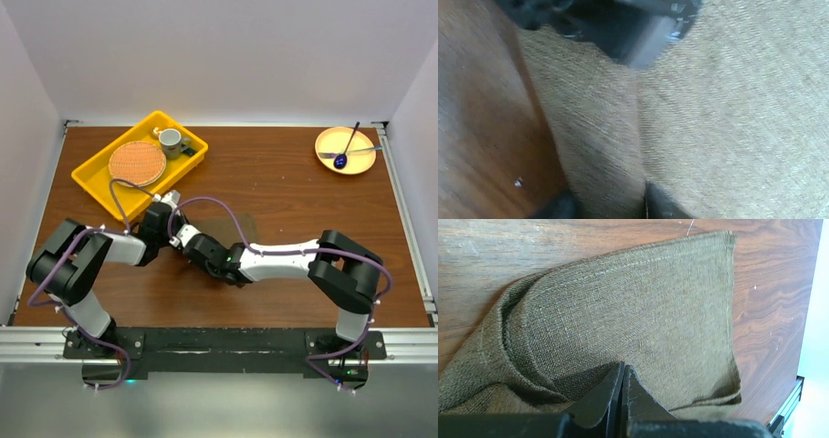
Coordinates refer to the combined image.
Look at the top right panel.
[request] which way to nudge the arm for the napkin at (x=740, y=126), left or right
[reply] Right.
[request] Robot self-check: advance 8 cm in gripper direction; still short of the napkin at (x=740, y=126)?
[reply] No.
